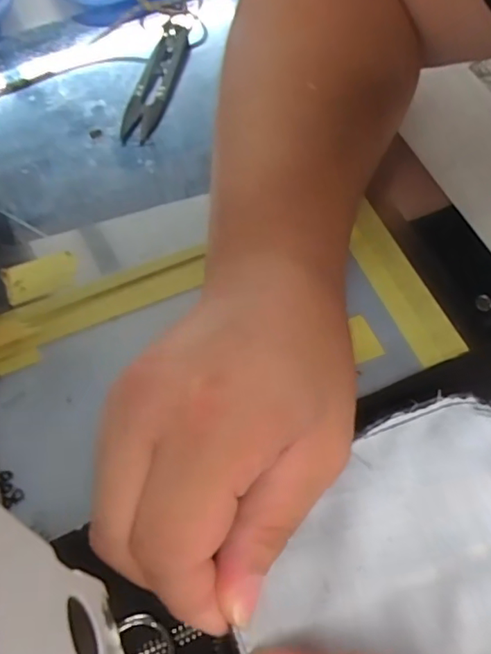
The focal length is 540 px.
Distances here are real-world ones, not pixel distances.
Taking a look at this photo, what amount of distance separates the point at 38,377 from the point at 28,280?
0.058 metres

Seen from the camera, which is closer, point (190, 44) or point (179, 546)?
point (179, 546)

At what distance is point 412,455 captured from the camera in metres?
0.218

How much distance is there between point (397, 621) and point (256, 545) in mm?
60

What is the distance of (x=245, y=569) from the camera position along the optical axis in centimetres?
17.3

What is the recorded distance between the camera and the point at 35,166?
0.342 meters

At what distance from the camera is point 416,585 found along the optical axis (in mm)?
193

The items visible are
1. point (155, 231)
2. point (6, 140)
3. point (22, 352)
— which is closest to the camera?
point (22, 352)

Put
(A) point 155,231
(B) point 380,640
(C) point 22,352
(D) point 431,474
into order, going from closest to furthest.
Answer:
1. (B) point 380,640
2. (D) point 431,474
3. (C) point 22,352
4. (A) point 155,231

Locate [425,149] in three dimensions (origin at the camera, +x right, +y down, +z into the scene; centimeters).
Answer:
(12.0, -11.8, 35.6)

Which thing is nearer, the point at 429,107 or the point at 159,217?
the point at 159,217

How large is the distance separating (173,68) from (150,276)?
0.535ft

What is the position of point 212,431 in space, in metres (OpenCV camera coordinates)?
(-0.009, 0.029, 0.149)

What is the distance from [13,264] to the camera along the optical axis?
30.5 centimetres

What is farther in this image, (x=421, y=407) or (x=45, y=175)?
(x=45, y=175)

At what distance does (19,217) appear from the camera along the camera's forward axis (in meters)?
0.323

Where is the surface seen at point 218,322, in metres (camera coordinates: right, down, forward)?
(-0.009, -0.001, 0.176)

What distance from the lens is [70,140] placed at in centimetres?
35.1

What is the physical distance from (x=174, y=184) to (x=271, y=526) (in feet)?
0.724

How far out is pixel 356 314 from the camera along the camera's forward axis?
275mm

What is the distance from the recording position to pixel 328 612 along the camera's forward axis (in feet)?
0.603

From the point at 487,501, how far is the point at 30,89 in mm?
367

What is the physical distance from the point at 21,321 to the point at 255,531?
178 millimetres
